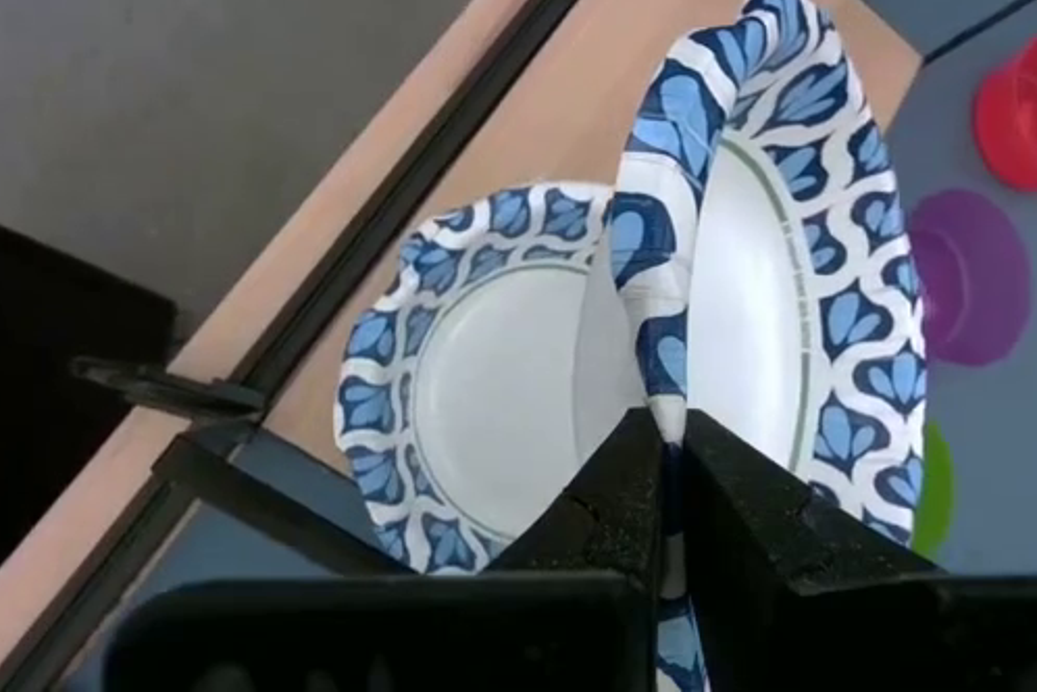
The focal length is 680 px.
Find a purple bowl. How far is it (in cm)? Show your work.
Position in the image: (971, 261)
Endpoints: (960, 190), (987, 363)
Span in pixels = √((987 − 960)² + (363 − 190)²) = 175 px
Physical span ≈ 12.7 cm
Depth = focal length × physical span ÷ span in pixels = 680 × 12.7 ÷ 175 = 49.3 cm
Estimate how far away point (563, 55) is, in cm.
37.7
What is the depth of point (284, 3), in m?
1.289
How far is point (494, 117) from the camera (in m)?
0.363
